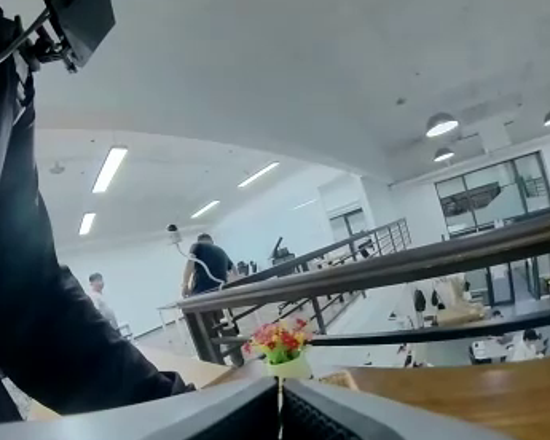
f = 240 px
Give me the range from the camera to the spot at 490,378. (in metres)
Somewhere near 0.318 metres.
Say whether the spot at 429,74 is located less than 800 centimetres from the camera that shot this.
yes
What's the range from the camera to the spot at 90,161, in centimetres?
378.5 centimetres from the camera.
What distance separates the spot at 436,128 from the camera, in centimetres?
320.2 centimetres or so.
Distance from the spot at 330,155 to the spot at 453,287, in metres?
I get 6.456 metres.
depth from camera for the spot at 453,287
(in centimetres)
642.2 centimetres.
